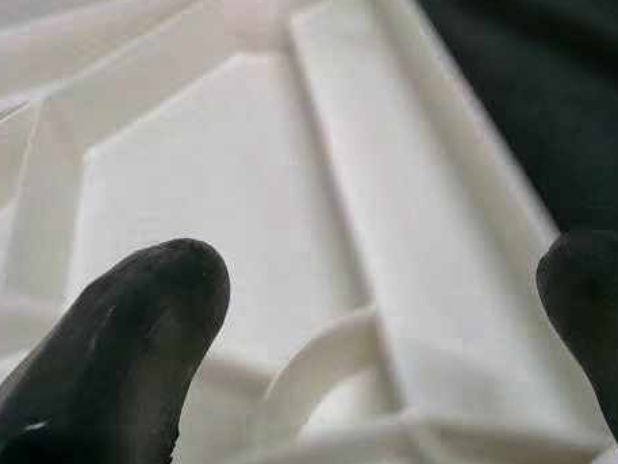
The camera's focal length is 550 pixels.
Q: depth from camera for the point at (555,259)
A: ~9.2 centimeters
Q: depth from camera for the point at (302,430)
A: ~13.7 centimeters
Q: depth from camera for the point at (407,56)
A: ~23.2 centimeters
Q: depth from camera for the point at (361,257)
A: ~17.2 centimeters
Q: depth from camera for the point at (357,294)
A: ~16.2 centimeters
